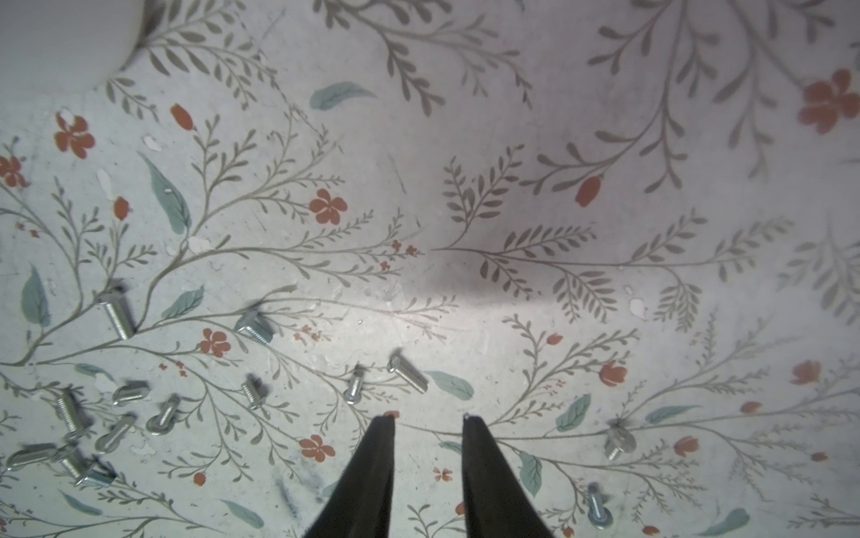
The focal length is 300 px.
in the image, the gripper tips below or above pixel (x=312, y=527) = above
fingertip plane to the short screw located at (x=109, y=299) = 50 millimeters
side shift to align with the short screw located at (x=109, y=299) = 143 millimeters to the left
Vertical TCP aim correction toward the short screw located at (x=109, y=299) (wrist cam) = up
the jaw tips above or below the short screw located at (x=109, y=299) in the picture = below
